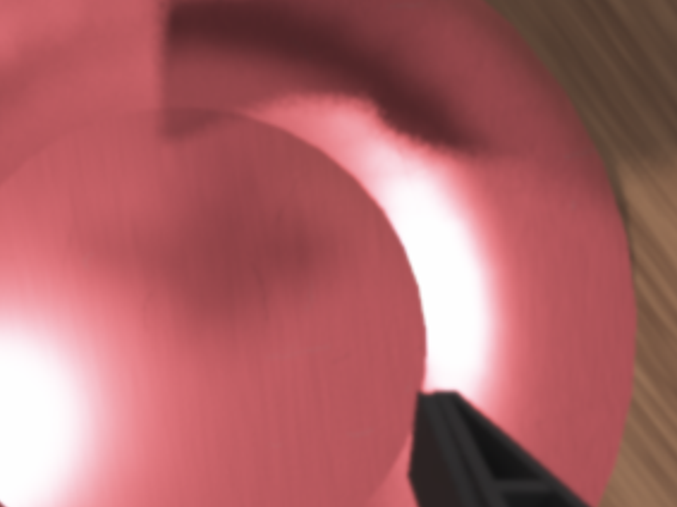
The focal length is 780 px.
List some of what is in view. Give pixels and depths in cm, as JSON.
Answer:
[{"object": "plate", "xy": [171, 312], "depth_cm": 17.9}]

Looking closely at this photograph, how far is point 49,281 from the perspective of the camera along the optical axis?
0.571 ft

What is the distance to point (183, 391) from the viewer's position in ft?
0.599

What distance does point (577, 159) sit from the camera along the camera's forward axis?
0.176m

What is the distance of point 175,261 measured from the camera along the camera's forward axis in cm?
17.8

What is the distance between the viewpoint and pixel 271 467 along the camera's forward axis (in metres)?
0.189

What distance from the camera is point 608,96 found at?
19.1cm

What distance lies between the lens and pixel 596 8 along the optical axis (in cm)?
18.8

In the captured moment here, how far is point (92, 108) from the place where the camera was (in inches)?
6.65
